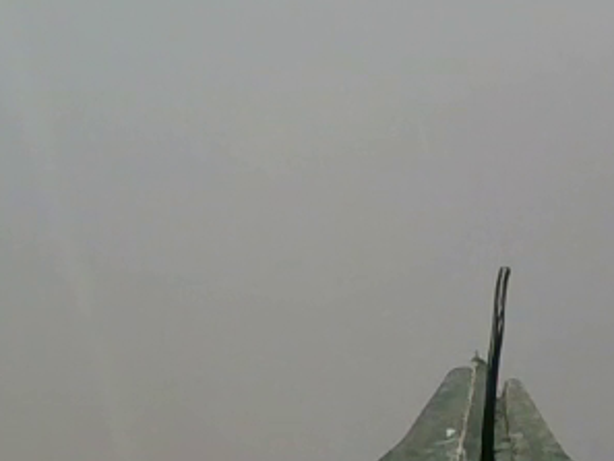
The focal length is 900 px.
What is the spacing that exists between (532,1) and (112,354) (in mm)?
399

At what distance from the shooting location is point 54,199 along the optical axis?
63.6 cm

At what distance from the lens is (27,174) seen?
62.8 cm

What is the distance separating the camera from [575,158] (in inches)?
27.67

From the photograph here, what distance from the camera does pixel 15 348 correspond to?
25.86 inches

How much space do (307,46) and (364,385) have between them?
0.875ft

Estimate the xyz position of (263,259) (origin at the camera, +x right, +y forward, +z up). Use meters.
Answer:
(-0.029, 0.675, -0.022)

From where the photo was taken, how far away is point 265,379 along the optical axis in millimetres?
701

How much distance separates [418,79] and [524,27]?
0.09 metres

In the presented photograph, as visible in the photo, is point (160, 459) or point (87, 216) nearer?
point (87, 216)

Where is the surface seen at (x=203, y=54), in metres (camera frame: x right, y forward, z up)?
(-0.065, 0.629, 0.116)

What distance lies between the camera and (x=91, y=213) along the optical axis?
643 millimetres

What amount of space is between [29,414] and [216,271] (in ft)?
0.53

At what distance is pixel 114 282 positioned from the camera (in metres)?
0.66

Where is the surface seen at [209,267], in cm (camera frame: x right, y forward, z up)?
(-6.6, 66.8, -2.7)

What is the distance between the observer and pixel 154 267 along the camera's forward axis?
0.66 m

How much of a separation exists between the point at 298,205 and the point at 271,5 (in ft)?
0.46

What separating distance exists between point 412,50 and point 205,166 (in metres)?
0.17

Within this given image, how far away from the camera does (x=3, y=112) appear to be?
616mm

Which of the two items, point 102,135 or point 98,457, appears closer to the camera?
point 102,135
